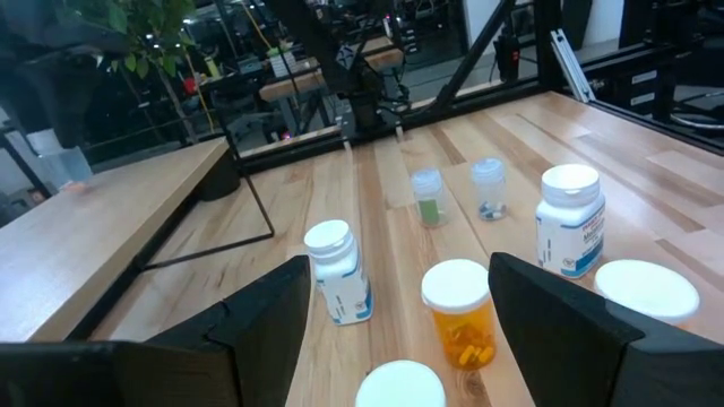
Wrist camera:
Operator: Which way, right or left in the image, would the white cap located at (x=403, y=384) be shoved if the white bottle located at (x=571, y=207) were pushed straight into it?
Robot: left
Operator: In a horizontally flipped copy of this photo, which side would the white bottle located at (x=571, y=207) be on compared with the white cap located at (x=403, y=384), right or left?
Robot: left
Operator: With y pointing up, when moving the mouse from the white bottle located at (x=571, y=207) to the white cap located at (x=403, y=384), is the vertical offset positive or negative?
Robot: negative
